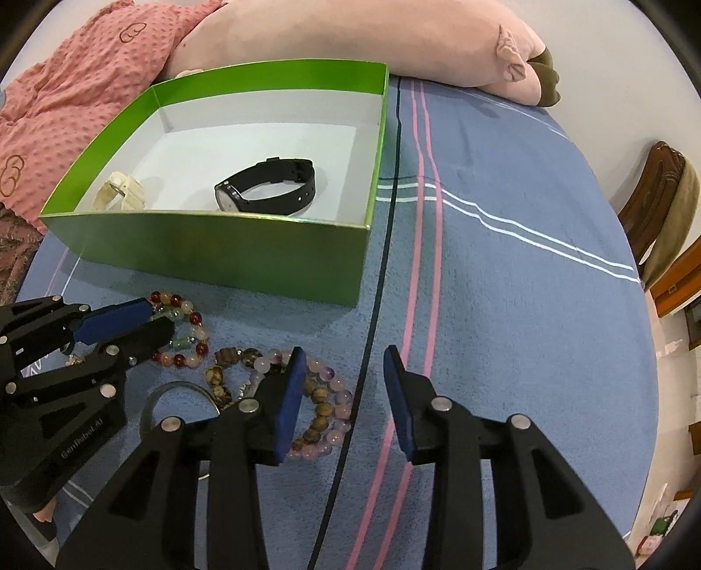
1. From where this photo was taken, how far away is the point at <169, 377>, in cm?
around 13.3 centimeters
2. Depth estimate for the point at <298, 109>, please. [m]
around 0.229 meters
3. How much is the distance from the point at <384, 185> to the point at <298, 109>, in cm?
around 13.0 centimeters
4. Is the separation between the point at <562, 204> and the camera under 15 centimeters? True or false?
false
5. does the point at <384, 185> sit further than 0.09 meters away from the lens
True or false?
true
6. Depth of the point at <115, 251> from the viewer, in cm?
around 13.8 centimeters
